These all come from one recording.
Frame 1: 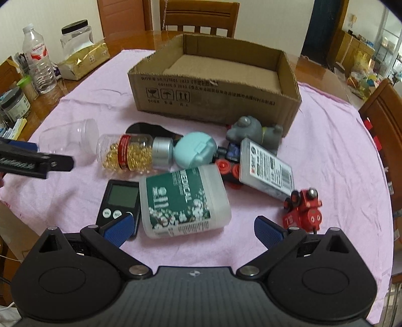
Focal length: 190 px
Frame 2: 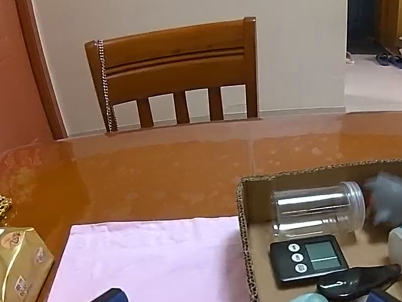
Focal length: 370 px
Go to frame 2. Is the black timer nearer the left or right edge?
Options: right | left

right

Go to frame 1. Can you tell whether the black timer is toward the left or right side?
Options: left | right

left

